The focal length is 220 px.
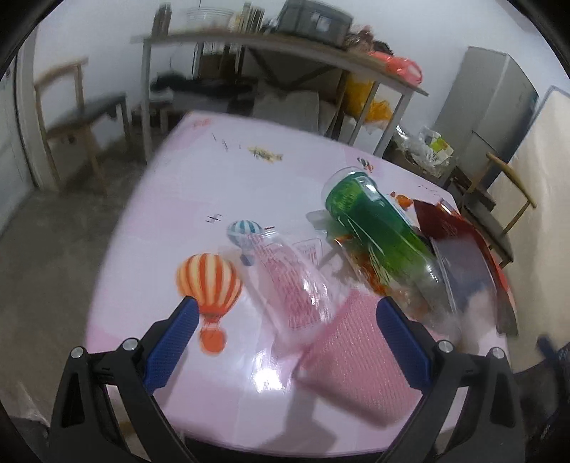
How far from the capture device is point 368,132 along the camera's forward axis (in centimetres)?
144.8

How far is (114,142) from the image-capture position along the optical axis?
1.118 m

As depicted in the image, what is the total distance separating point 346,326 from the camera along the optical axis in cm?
15.1

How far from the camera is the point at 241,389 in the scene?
0.135 meters

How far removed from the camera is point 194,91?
79.2cm

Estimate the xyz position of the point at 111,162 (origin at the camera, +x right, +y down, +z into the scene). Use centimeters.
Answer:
(-107.1, -47.0, 97.2)

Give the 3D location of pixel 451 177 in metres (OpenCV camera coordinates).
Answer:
(1.200, -0.447, 1.194)

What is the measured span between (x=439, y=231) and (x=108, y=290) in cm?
34.5

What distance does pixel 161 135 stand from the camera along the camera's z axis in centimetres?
120.5

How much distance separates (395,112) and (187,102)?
3.022 feet

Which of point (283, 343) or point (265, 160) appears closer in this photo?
point (283, 343)

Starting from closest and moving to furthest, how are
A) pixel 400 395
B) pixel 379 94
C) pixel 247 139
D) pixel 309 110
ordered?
pixel 400 395 → pixel 247 139 → pixel 309 110 → pixel 379 94

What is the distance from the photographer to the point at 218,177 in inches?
11.78

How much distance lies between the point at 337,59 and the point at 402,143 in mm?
1117

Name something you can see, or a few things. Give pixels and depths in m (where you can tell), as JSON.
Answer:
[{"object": "pink tabletop", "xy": [171, 199], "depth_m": 0.250}, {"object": "green transparent plastic bottle", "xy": [371, 221]}]

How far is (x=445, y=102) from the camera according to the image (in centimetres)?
139.4

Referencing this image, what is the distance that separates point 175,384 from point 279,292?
0.125m

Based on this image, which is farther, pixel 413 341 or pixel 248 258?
pixel 248 258
